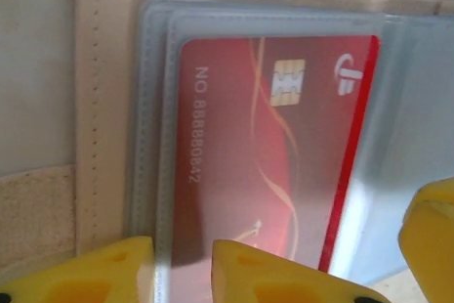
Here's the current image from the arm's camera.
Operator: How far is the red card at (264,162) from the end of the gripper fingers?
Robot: 0.031 m
